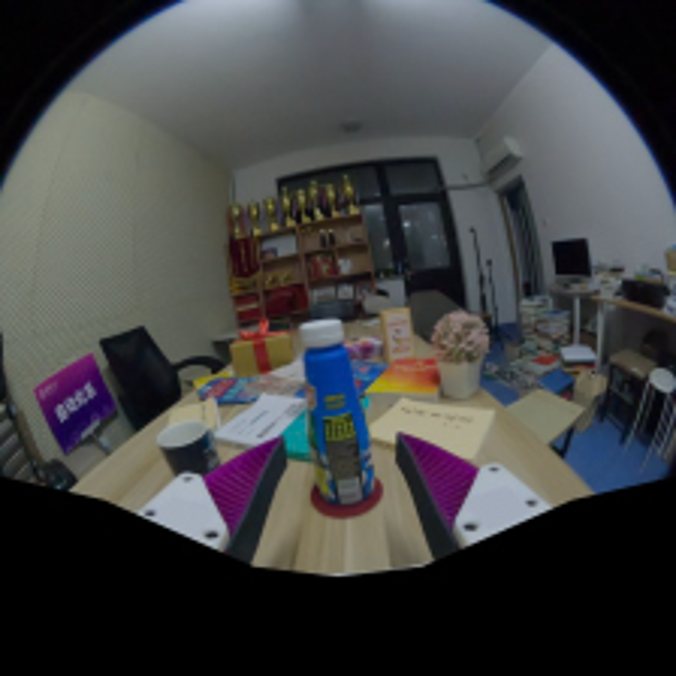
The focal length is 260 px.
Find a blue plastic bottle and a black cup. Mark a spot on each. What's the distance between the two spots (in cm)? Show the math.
Blue plastic bottle: pixel (336, 424), depth ≈ 23.9 cm
Black cup: pixel (185, 448), depth ≈ 25.8 cm
Offset in the image plane ≈ 19.1 cm
Depth offset = 25.8 - 23.9 = 1.9 cm
Distance = sqrt(offset in the image plane^2 + depth offset^2) = sqrt(19.1^2 + 1.9^2) = 19.2 cm
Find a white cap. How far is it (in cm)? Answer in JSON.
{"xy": [324, 333], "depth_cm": 23.7}
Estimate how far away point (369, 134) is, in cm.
283.3
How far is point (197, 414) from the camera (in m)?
0.55
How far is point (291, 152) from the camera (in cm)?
303.5
